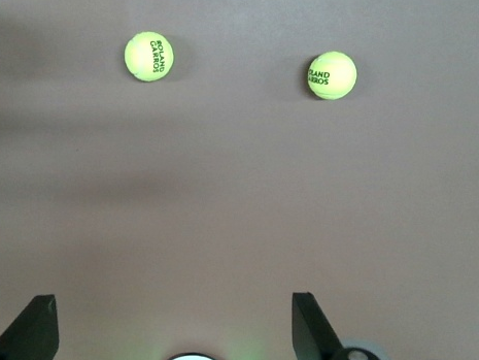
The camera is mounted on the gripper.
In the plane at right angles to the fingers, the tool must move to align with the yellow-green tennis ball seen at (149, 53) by 2.2 inches to the left and 6.1 inches up.
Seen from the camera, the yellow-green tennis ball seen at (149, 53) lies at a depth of 21.6 inches.
